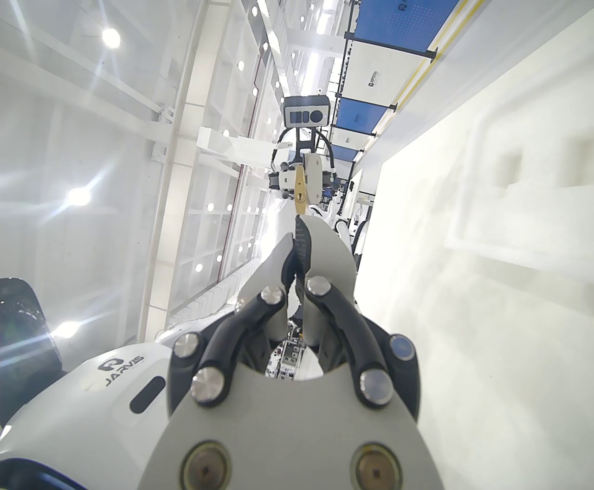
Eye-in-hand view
How much distance lies between point <163, 256> and the padlock at pixel <300, 185>, point to point?

4.13 m

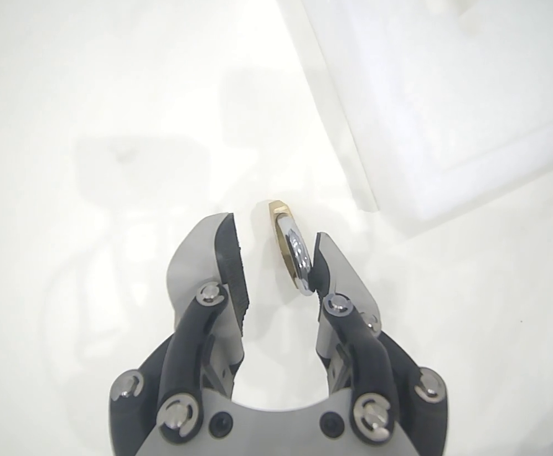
How much distance lies between point <91, 18> and the foam tray at pixel <425, 72>, point to point?

0.17 m

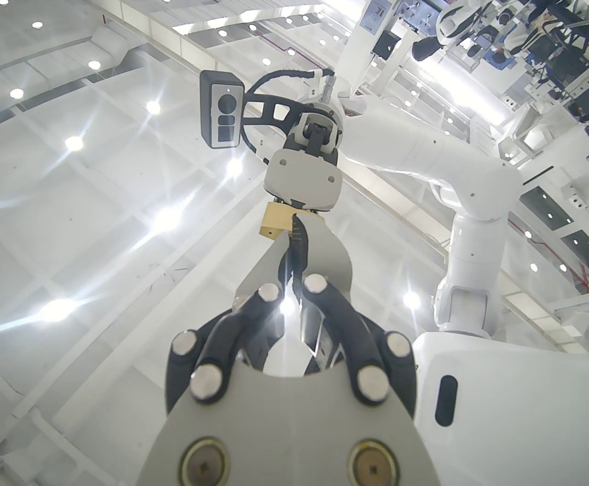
How much distance lies between point <444, 23> and the padlock at pixel <276, 223>, point to point?

2.69 m

